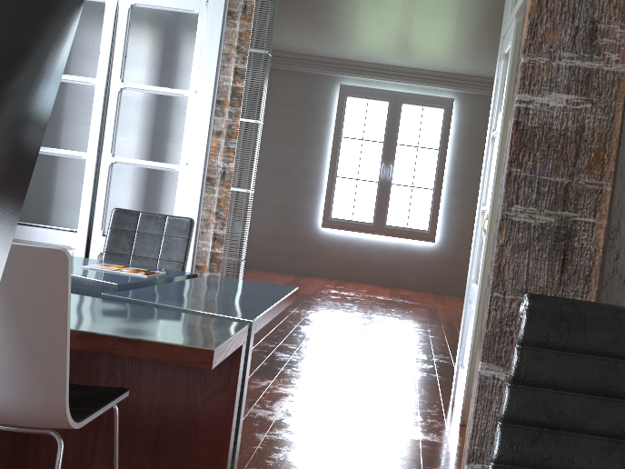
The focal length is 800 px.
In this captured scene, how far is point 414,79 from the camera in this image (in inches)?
430

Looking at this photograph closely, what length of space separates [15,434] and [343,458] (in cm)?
134

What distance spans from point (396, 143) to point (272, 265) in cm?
242

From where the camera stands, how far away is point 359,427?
13.1 ft

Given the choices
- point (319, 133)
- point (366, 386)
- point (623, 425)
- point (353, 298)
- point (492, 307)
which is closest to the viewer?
point (623, 425)

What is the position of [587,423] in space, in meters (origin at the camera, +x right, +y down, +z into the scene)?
(0.36, 0.25, 1.03)

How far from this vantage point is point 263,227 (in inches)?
445

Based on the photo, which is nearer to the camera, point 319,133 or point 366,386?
point 366,386

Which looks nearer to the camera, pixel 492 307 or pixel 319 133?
pixel 492 307

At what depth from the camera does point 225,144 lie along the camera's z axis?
4657mm

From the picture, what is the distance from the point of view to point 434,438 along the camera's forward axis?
396cm

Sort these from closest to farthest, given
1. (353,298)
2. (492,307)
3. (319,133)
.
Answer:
1. (492,307)
2. (353,298)
3. (319,133)

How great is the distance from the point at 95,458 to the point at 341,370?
2.63 metres

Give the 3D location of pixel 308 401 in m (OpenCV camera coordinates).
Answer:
(-0.02, 0.91, 4.40)

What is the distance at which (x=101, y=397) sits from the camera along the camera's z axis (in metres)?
2.34

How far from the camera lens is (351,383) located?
495cm

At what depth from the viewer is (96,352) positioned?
7.49ft

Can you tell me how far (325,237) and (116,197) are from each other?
626 centimetres

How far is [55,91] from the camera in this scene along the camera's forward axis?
1.39 feet

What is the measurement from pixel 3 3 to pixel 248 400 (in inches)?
160

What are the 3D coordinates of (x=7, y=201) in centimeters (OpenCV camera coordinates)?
(-15, -2, 40)

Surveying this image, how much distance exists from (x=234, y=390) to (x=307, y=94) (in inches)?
348
